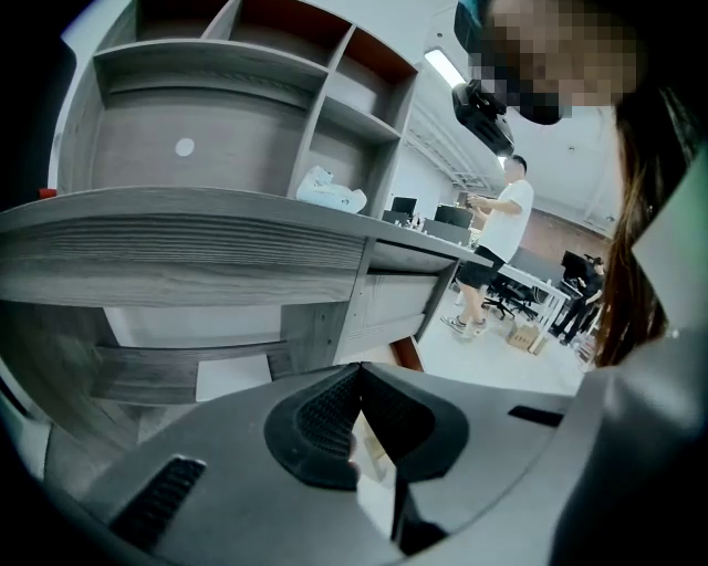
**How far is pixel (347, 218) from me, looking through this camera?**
Pixel (347, 218) has a depth from the camera of 8.7 cm.

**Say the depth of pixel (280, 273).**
In this image, the depth of pixel (280, 273) is roughly 12.3 cm.

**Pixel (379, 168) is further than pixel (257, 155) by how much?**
The depth of pixel (379, 168) exceeds that of pixel (257, 155) by 13.1 cm.

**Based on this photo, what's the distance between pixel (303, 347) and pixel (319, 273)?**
Measured point to point, pixel (303, 347) and pixel (319, 273) are 23.8 cm apart.

